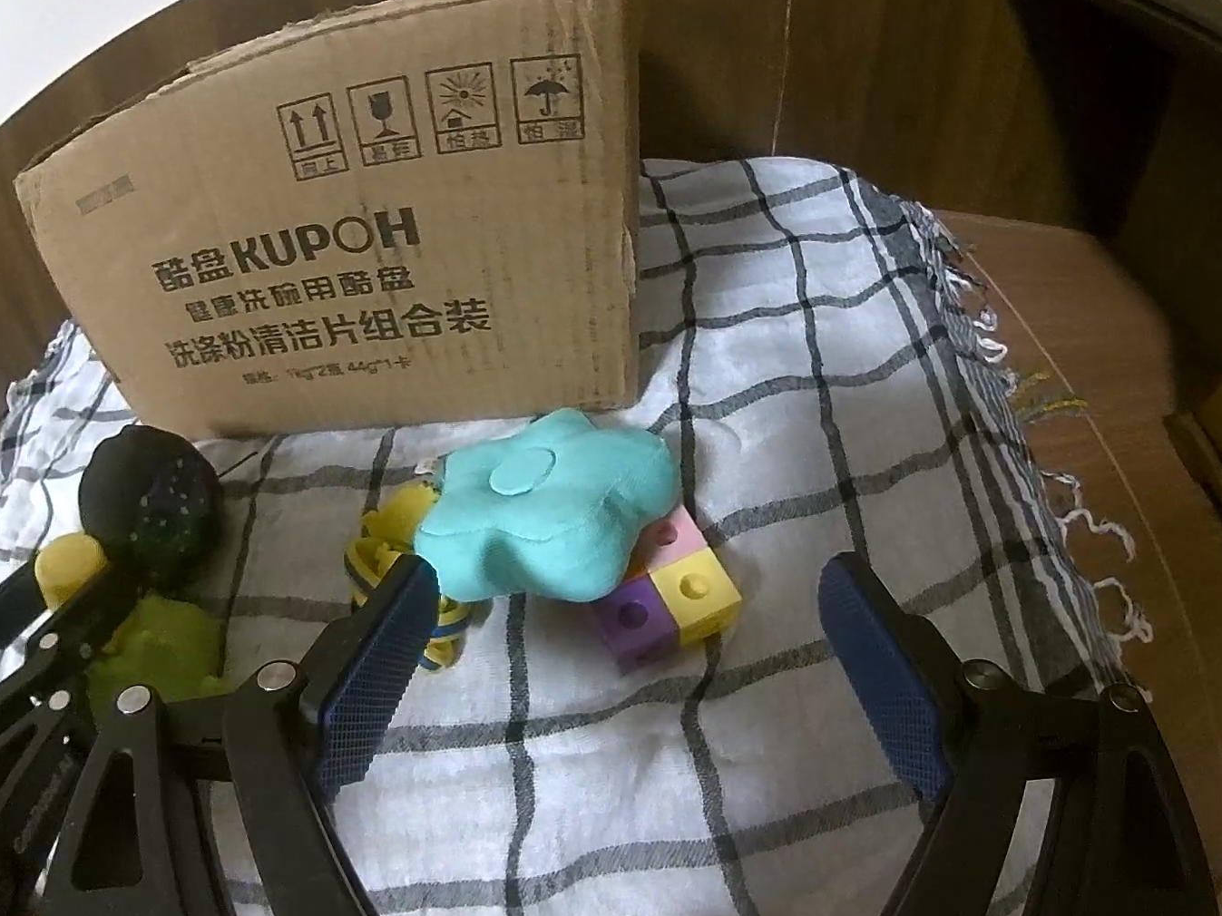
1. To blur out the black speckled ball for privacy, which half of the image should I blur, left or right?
left
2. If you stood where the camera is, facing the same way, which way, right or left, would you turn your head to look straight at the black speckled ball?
left
